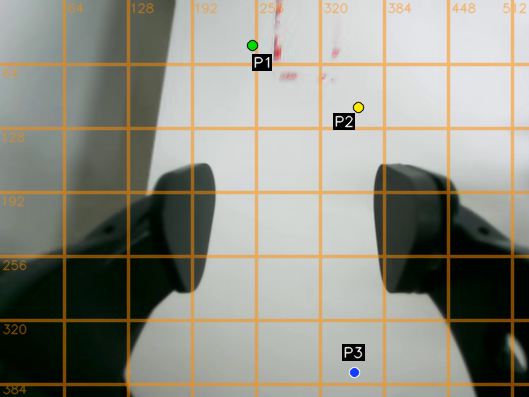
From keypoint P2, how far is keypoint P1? 7 in
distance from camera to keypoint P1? 16 in
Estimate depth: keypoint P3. 11 in
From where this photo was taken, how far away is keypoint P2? 14 in
